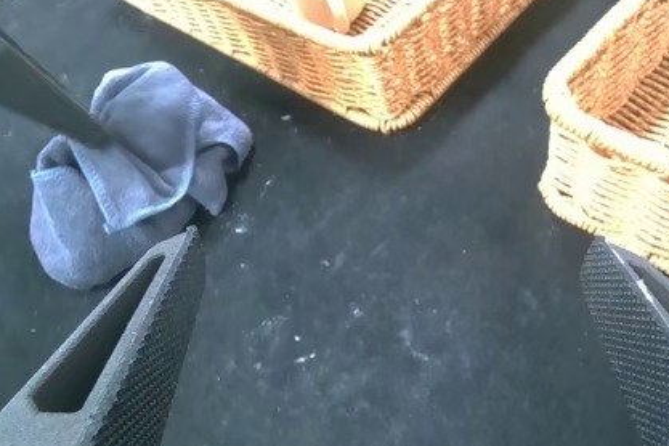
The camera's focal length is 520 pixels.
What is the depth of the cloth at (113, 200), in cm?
32.1
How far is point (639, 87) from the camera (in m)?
0.29
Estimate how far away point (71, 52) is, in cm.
49.8
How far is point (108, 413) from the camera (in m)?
0.08
